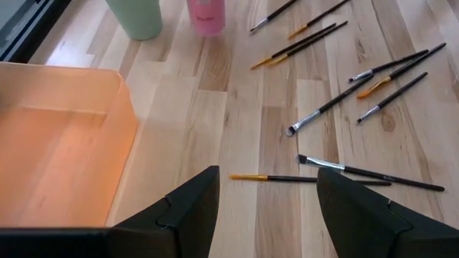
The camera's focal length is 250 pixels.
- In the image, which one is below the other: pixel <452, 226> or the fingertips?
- pixel <452, 226>
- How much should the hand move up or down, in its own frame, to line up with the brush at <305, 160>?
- down 58 mm
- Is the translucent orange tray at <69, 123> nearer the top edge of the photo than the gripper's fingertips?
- yes
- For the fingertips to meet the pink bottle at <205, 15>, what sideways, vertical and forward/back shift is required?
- left 69 mm, up 100 mm, forward 283 mm
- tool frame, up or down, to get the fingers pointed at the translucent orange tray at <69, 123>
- down
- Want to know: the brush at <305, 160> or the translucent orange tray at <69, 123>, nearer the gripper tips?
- the brush
